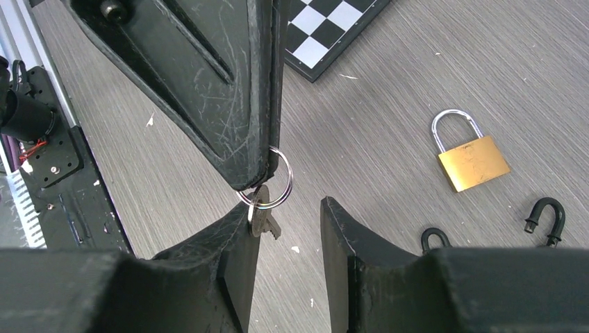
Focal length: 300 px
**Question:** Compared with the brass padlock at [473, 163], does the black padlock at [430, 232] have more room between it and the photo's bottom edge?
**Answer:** No.

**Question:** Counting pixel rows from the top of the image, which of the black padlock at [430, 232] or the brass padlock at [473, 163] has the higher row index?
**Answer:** The black padlock.

